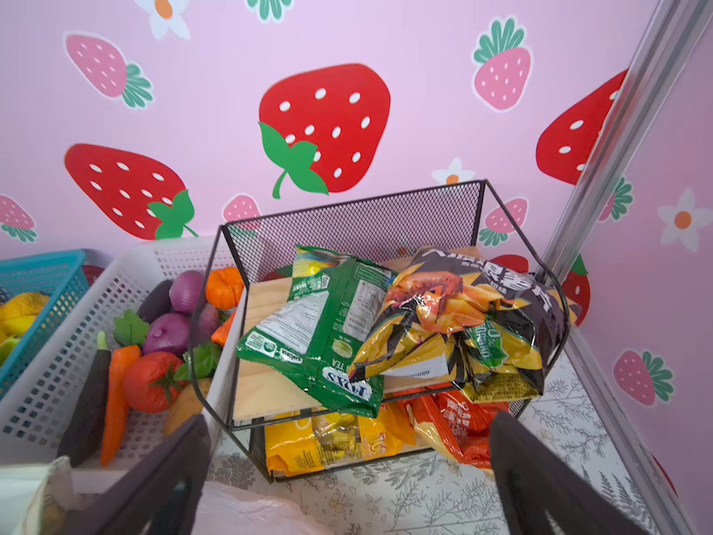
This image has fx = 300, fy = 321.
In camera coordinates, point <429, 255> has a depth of twenty-six centimetres.
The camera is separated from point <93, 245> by fifty-five centimetres.
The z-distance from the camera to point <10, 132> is forty-one centimetres.
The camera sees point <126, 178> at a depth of forty-six centimetres.
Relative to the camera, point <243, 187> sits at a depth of forty-seven centimetres.
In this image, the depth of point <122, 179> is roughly forty-six centimetres.
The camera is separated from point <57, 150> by forty-three centimetres.
